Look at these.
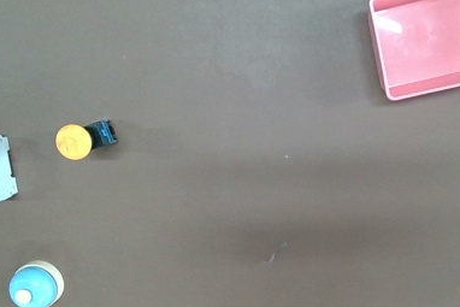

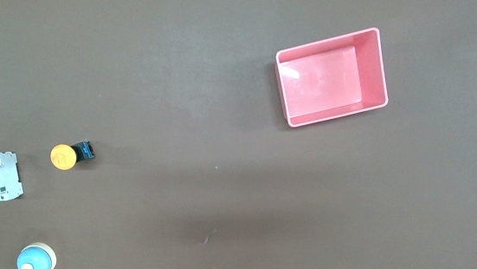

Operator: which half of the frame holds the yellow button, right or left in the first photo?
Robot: left
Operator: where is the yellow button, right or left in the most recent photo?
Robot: left
